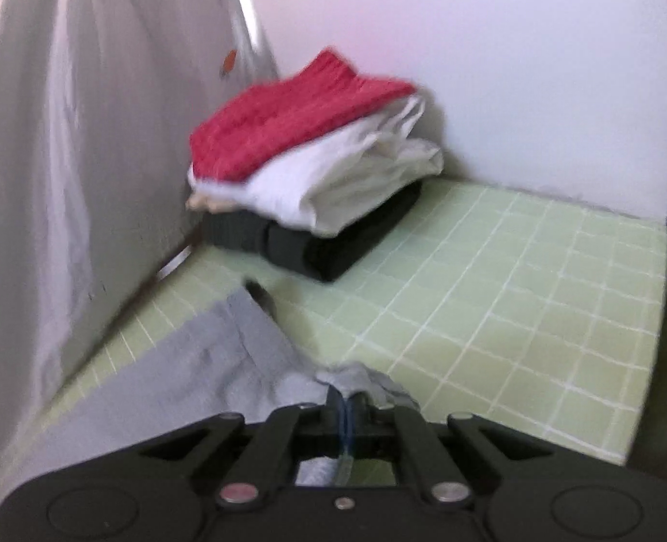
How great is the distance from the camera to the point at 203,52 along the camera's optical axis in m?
0.486

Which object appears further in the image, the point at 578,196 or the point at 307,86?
the point at 307,86

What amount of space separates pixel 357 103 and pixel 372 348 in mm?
264

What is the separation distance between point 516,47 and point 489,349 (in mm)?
317

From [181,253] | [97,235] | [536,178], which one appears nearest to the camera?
[536,178]

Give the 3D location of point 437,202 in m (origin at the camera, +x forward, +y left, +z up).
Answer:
(0.455, -0.136, 0.091)

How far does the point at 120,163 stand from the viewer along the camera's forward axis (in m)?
0.446

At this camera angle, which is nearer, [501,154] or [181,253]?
[501,154]

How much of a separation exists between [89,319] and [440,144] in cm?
57.9

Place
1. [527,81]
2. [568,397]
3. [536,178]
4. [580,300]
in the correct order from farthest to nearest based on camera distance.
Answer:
1. [536,178]
2. [527,81]
3. [580,300]
4. [568,397]

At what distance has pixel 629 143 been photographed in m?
0.266

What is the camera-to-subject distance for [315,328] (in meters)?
0.359

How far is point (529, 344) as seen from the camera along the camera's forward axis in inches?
9.95

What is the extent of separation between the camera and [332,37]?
1.485 feet

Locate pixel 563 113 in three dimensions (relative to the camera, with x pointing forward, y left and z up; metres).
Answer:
(0.308, -0.248, 0.179)

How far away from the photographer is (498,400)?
229mm

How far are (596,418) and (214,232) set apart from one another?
1.669 ft

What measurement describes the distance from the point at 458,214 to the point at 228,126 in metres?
0.313

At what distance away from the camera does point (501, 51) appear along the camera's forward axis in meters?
0.313

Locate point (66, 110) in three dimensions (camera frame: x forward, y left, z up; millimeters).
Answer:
(364, 373, 233)

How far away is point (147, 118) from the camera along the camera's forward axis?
459 millimetres

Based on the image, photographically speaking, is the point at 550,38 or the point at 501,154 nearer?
the point at 550,38

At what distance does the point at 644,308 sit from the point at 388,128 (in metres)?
0.335
